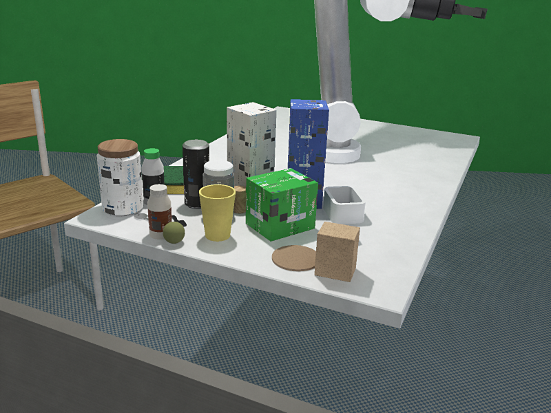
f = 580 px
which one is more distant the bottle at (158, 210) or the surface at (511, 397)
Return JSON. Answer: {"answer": "surface at (511, 397)"}
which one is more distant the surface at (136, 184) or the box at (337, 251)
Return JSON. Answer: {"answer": "surface at (136, 184)"}
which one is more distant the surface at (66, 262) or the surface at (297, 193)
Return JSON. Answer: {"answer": "surface at (66, 262)"}
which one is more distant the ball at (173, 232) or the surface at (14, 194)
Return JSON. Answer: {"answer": "surface at (14, 194)"}
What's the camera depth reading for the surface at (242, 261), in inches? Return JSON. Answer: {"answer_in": 39.4}
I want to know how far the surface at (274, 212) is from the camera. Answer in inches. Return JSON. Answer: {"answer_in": 41.2}
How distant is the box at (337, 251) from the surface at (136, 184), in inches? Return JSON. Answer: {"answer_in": 17.1}
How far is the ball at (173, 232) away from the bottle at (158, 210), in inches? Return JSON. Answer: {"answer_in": 1.9}
